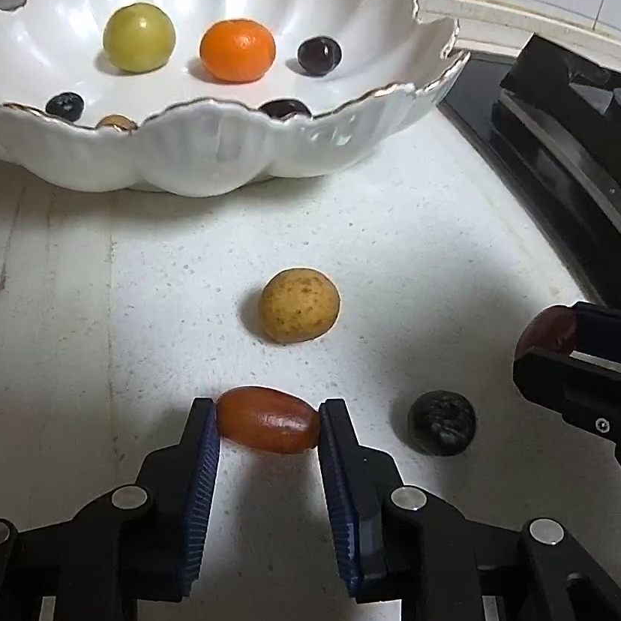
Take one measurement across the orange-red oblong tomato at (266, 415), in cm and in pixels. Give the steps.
True size ≈ 1.8 cm
Endpoints: (262, 452), (270, 388)
Size in pixels = √((270 − 262)² + (452 − 388)²) = 64 px
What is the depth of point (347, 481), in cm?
8.5
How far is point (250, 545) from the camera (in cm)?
11.6
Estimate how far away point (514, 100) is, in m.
0.274
